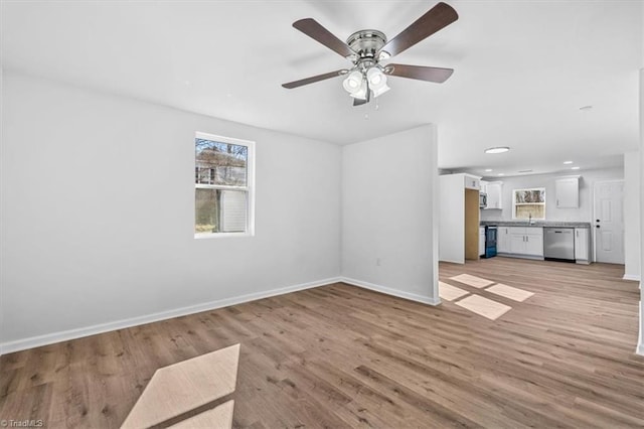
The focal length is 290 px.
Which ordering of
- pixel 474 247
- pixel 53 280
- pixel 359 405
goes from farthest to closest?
pixel 474 247, pixel 53 280, pixel 359 405

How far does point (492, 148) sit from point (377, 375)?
4.97 metres

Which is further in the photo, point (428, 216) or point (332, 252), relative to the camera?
point (332, 252)

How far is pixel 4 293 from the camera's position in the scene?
252 cm

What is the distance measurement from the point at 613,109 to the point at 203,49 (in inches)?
180

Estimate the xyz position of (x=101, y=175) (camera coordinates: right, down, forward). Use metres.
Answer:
(-2.29, -0.40, 2.98)

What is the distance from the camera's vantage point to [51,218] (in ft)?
8.96

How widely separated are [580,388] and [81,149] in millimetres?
4716

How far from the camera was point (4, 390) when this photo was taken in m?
2.00

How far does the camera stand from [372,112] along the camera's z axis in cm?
360

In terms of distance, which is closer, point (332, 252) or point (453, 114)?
point (453, 114)

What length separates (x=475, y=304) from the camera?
393 cm

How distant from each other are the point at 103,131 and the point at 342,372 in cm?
331

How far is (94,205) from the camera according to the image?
2.94 meters

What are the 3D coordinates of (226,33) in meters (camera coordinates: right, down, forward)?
(-0.68, -1.30, 2.06)

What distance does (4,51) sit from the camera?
227cm

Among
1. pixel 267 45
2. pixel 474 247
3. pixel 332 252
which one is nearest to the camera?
pixel 267 45

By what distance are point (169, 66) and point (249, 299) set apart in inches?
116

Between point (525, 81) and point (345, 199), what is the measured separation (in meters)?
3.09

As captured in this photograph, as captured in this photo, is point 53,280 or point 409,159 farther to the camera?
point 409,159

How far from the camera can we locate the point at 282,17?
6.19 feet

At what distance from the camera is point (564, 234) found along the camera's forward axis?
7656 mm

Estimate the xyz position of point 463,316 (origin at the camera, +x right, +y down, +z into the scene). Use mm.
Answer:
(1706, 1232, 3461)
